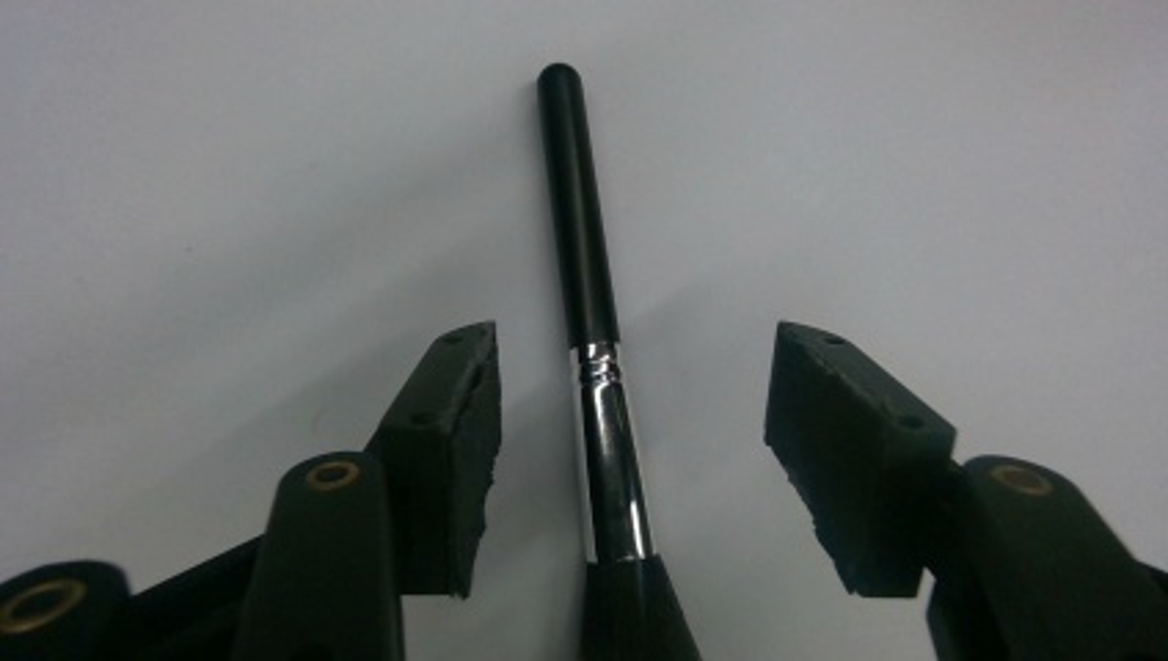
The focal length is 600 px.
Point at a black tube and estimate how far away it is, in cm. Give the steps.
Position in the image: (590, 309)
Opposite edges: (553, 207), (596, 200)
Span in the image = sqrt((596 - 553)^2 + (207 - 200)^2) = 44 px
Actual span: about 1.0 cm
Depth = focal length * actual span / span in the image = 600 * 1.0 / 44 = 13.6 cm
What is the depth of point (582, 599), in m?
0.12
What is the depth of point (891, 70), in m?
0.17
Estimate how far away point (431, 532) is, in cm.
7.1
